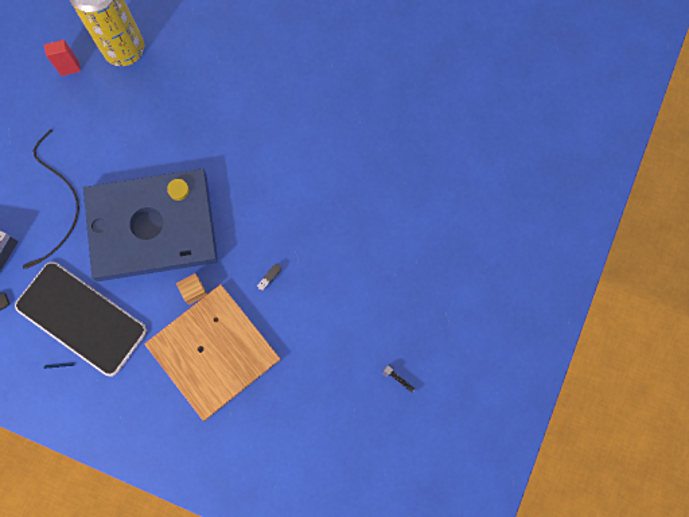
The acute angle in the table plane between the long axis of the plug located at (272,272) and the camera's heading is 36°.
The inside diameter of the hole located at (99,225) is 0.7 in.
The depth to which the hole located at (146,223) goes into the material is 0.7 in.
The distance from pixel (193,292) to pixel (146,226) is 4.1 in.
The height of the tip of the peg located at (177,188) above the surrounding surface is 0.3 in.
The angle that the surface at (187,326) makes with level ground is 0°.
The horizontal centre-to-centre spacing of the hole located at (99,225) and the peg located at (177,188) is 3.9 in.
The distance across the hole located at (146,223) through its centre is 1.5 in.
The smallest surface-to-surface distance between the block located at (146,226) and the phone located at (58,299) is 0.3 in.
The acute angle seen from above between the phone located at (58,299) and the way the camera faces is 59°.
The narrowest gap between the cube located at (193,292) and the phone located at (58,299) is 2.1 in.
